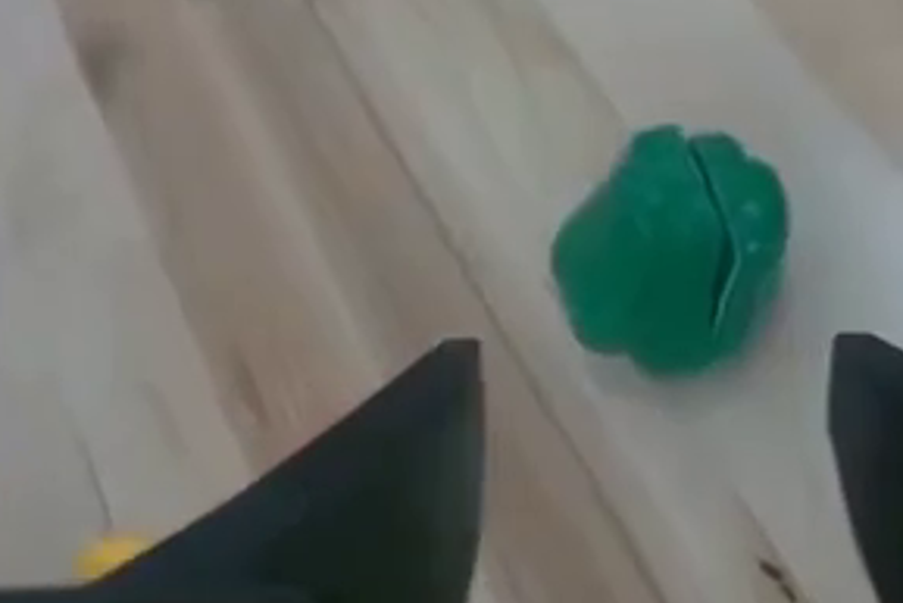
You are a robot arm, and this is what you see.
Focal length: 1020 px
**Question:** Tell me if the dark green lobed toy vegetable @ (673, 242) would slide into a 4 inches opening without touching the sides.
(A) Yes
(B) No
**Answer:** (A)

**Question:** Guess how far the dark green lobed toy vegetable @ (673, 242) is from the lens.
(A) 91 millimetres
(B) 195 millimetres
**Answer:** (B)

